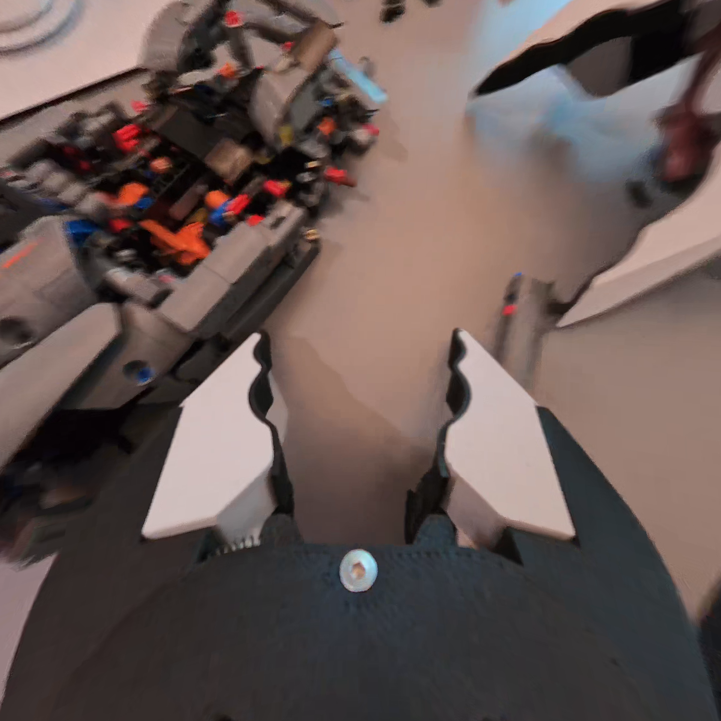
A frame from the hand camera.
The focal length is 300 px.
(1) What's the distance from my viewpoint to the point at (67, 594)? Give it in m.
Solution: 0.050 m
(2) Depth of the point at (275, 22) minus depth of the point at (152, 305)? Give it in m.
Solution: 0.047 m
(3) Please tell me the depth of the point at (476, 551) as seen from the camera. Give it in m.
Solution: 0.051 m
(4) Need depth of the point at (577, 446) from the camera. Give it in m.
Solution: 0.075 m
